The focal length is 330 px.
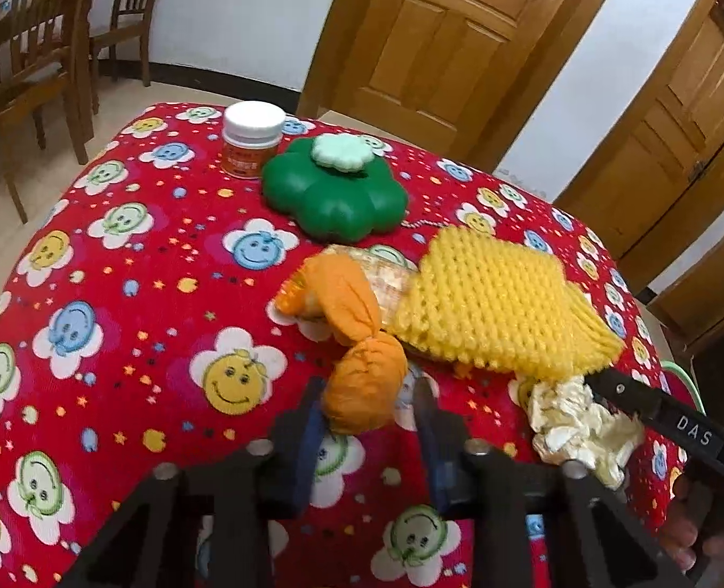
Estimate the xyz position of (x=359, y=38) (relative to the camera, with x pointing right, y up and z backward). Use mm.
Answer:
(-26, 1221, -1221)

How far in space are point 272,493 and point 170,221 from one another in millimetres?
156

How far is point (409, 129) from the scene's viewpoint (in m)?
1.530

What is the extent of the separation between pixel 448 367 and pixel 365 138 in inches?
8.65

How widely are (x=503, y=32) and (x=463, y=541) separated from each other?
1686mm

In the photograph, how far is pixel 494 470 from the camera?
0.066 metres

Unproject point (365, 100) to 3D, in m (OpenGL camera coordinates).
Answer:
(0.008, 0.987, -1.467)

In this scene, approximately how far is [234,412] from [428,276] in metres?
0.099

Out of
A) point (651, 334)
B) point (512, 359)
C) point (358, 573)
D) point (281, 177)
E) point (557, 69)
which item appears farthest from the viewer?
point (651, 334)

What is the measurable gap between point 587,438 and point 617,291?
0.258 metres

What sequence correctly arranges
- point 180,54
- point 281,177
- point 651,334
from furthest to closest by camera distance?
point 651,334
point 180,54
point 281,177

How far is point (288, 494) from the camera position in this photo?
0.065 metres

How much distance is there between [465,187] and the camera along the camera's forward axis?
0.281 meters

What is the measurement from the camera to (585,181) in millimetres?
1258

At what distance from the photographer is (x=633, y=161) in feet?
4.080

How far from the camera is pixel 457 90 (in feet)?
4.308

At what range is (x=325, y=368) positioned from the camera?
0.463ft

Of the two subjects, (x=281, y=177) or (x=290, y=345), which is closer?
(x=290, y=345)

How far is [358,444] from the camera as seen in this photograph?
0.405 feet

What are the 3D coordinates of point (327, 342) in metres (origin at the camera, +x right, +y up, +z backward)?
(-0.016, -0.022, -0.149)

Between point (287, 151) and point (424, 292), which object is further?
point (287, 151)

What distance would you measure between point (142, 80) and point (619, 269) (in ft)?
10.680

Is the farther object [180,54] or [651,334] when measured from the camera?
[651,334]
